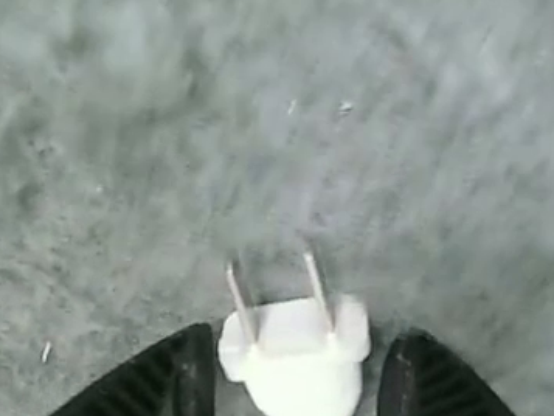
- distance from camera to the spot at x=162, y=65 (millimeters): 110
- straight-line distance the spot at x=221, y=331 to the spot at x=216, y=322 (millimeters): 2
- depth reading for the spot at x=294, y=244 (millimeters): 120
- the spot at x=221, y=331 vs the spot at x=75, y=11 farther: spot at x=221, y=331
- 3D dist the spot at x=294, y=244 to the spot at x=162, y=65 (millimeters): 37
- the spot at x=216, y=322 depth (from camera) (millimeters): 129
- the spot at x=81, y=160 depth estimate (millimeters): 118
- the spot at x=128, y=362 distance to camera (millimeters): 110
